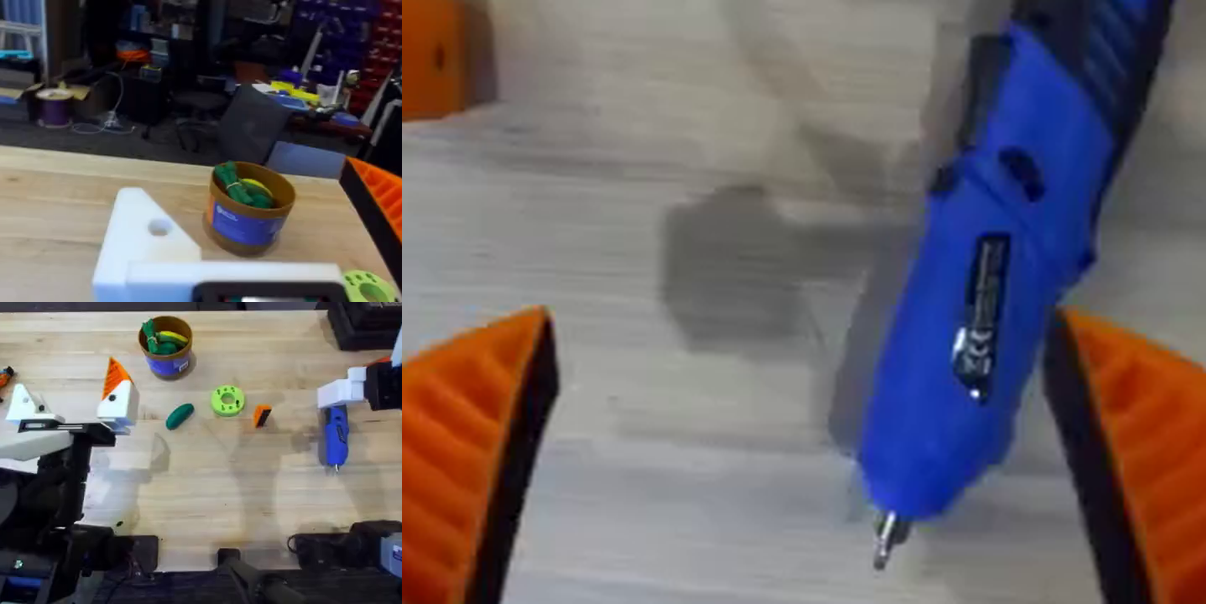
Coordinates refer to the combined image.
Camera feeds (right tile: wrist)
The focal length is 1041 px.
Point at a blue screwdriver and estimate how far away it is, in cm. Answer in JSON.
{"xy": [1011, 289], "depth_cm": 30.5}
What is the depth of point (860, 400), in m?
0.359
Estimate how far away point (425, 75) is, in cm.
30.3
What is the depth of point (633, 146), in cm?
34.2
